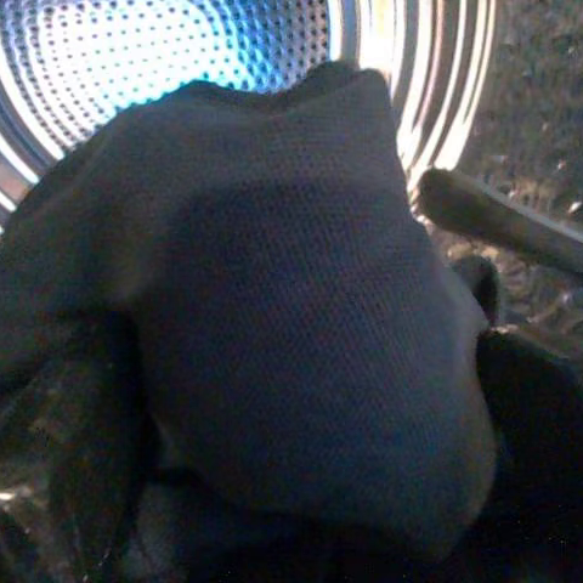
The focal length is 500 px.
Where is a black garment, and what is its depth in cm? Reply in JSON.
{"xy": [241, 224], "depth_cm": 6.7}
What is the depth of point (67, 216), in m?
0.081
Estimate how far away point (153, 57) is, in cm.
47.7
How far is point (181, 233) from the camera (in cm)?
6.9
